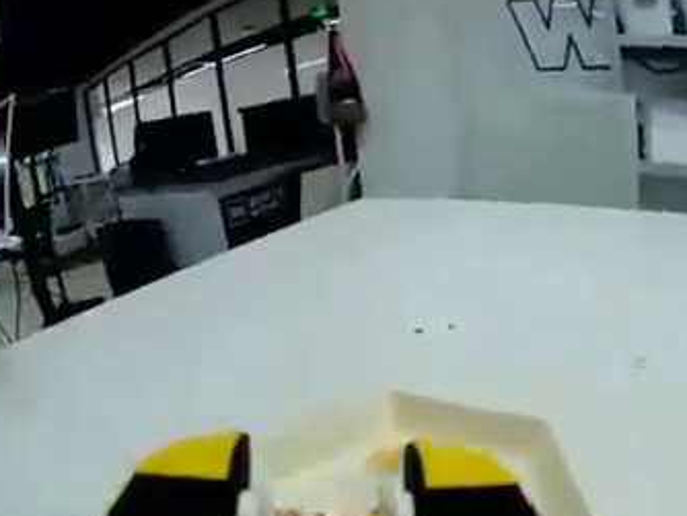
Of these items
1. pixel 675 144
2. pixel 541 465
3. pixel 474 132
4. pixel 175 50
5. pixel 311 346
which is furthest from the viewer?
pixel 175 50

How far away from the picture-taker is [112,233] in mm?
2379

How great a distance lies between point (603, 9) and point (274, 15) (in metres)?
2.70

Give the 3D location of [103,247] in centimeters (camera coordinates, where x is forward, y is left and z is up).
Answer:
(240.6, 150.1, 5.2)

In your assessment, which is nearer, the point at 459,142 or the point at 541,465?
the point at 541,465

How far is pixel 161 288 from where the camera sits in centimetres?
66.6

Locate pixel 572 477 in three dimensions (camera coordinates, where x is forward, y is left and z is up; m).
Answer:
(0.192, -0.128, -0.123)

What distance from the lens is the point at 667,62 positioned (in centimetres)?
159.1

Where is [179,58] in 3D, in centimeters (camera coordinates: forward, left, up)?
(407.0, 176.3, 216.5)

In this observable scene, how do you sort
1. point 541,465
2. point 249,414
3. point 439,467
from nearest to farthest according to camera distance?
point 439,467 < point 541,465 < point 249,414

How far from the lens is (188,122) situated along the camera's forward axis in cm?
272.0

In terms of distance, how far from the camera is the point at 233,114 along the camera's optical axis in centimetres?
392.5

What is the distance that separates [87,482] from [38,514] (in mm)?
53

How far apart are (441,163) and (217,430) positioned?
90.21 inches

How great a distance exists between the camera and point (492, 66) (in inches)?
86.90

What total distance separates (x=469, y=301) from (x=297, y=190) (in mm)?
2049

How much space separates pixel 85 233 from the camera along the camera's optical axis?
4046 mm

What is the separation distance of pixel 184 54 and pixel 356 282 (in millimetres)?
4431

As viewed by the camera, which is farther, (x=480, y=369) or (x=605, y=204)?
(x=605, y=204)

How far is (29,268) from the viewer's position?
0.71 m

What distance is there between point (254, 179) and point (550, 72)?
69.20 inches

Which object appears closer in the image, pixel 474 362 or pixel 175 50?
pixel 474 362

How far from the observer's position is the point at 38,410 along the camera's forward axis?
1.140 ft
